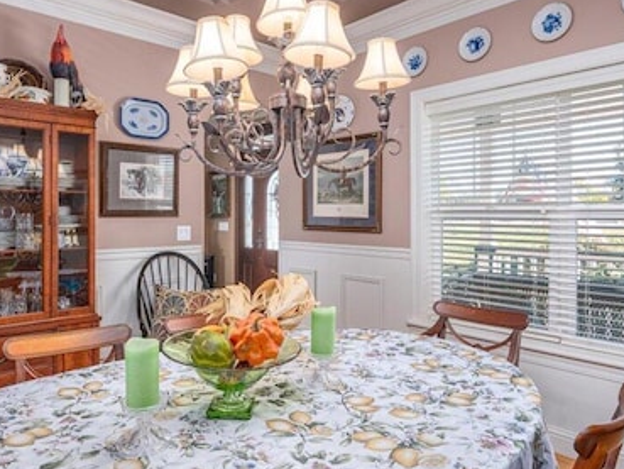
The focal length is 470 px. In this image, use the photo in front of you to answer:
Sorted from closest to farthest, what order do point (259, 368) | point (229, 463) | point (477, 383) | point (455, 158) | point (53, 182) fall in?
1. point (229, 463)
2. point (259, 368)
3. point (477, 383)
4. point (53, 182)
5. point (455, 158)

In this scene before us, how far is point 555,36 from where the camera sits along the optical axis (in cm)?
246

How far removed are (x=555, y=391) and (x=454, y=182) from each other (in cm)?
127

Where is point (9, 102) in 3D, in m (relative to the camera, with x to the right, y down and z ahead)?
(-1.53, -0.67, 2.22)

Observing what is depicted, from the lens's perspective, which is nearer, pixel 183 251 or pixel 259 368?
pixel 259 368

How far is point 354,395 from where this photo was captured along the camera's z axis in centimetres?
136

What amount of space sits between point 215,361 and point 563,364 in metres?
2.12

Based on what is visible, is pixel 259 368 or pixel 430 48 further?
pixel 430 48

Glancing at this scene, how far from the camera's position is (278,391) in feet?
4.44

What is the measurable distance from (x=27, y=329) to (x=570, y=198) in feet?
9.47

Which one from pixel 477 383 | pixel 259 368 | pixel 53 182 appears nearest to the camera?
pixel 259 368

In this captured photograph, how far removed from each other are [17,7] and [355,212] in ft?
8.11

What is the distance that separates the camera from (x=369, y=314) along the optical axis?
11.0 ft

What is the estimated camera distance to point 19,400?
1240 millimetres

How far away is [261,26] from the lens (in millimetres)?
1498

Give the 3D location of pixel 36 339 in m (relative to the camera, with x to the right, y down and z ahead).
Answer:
(-0.94, 0.35, 1.53)

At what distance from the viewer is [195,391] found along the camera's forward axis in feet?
4.34

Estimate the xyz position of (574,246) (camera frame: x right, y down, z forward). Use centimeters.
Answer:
(134, 6, 252)

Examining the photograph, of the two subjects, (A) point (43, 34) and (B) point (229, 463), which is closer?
(B) point (229, 463)

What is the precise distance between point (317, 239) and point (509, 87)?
5.54 ft

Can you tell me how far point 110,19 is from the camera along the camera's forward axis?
2878 millimetres

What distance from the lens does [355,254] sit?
3.40 m

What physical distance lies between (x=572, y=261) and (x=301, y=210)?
1.90 m
